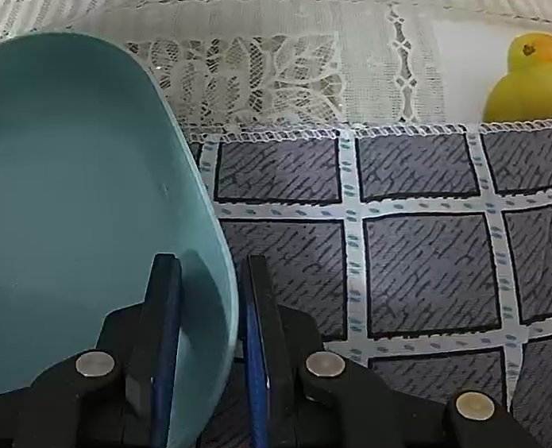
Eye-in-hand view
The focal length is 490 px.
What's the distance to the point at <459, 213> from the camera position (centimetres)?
13.7 centimetres.

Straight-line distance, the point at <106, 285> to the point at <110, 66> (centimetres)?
6.5 centimetres.

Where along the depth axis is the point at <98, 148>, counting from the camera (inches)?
5.6 inches.

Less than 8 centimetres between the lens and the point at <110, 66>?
Nope.

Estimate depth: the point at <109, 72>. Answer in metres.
0.136 metres.

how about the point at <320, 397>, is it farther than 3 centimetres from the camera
Yep.

